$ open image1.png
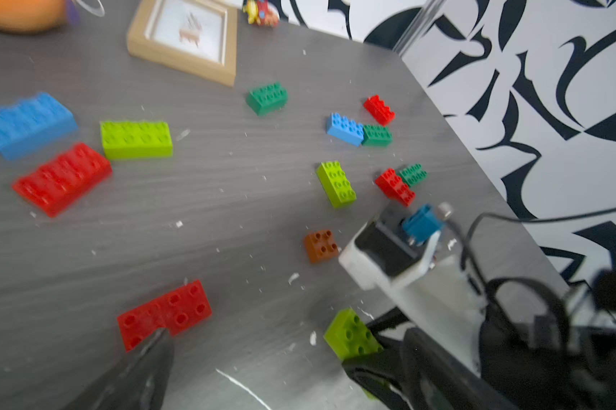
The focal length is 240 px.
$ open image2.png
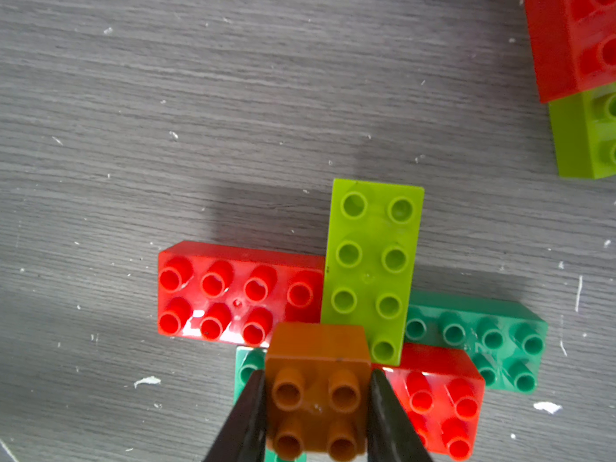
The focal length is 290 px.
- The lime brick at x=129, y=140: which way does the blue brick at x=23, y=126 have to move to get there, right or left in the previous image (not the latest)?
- right
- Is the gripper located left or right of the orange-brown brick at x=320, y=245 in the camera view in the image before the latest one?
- left
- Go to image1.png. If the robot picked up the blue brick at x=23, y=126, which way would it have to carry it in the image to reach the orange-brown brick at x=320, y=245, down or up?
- down
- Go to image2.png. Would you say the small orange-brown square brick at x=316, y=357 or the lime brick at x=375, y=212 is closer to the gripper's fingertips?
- the small orange-brown square brick
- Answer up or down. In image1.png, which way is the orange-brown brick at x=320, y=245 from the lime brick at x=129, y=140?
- down
